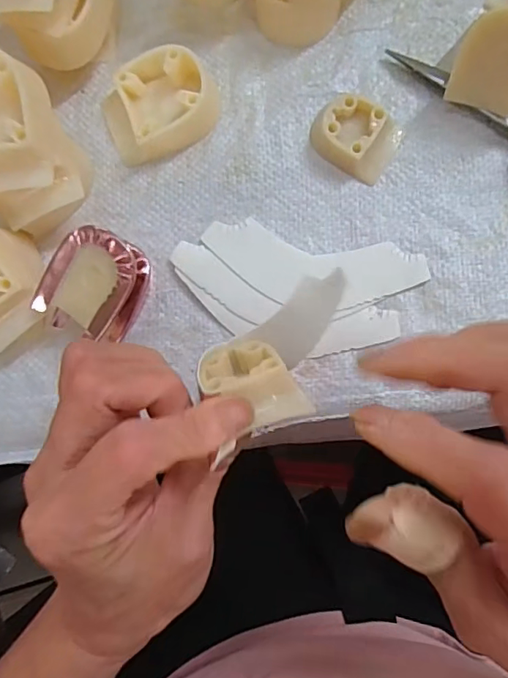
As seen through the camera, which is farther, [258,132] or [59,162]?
[258,132]

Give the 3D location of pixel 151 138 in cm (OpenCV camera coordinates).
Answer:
(-5.5, -10.6, 26.5)

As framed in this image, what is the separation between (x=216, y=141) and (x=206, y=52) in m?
0.05

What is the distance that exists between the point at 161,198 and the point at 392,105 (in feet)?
0.45

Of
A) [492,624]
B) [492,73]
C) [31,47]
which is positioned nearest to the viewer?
[492,624]

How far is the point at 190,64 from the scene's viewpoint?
266mm

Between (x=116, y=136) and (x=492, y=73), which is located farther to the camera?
(x=116, y=136)

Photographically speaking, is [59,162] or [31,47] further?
[31,47]

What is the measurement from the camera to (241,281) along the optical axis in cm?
26.3

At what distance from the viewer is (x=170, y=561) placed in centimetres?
16.9

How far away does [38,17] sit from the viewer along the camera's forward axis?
244mm

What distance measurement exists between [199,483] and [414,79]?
0.782 feet

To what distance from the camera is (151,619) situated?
18.0 cm

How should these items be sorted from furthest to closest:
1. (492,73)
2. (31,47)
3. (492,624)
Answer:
1. (31,47)
2. (492,73)
3. (492,624)

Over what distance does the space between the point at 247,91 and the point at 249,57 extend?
2.0 cm

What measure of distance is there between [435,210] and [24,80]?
0.21 metres

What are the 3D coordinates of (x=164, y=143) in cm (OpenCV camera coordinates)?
(-4.8, -10.5, 26.9)

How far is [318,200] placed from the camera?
0.27 metres

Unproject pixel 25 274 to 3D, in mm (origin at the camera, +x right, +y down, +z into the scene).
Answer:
(-114, -32, 248)

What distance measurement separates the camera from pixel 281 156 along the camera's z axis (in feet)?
0.90

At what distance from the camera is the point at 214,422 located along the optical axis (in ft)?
0.52

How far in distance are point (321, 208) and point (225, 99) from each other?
0.08m

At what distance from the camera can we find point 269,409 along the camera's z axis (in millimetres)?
170
